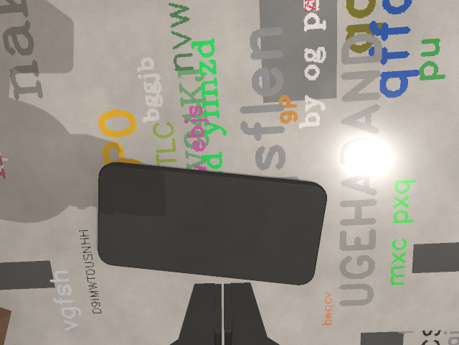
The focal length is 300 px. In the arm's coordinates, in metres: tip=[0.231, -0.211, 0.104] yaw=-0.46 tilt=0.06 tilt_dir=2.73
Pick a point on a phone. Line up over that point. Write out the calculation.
Phone: pixel (209, 223)
Where the gripper would land: (230, 216)
Offset right in the image ≈ -0.015 m
Offset up in the image ≈ -0.005 m
Image right, in the arm's axes = (cos(yaw), sin(yaw)) = (cos(-0.46), sin(-0.46)) = (0.896, -0.444)
Image up, in the arm's axes = (-sin(yaw), cos(yaw)) = (0.444, 0.896)
Move = offset right × image right + offset up × image up = -0.015 × (0.896, -0.444) + (-0.005) × (0.444, 0.896) = (-0.016, 0.002) m
Goal = tip + move = (0.231, -0.211) + (-0.016, 0.002) = (0.215, -0.209) m
Length of the move = √((-0.016)² + 0.002²) = 0.016 m
Lined up before moving (within 0.02 m)? 0.016 < 0.02, so yes
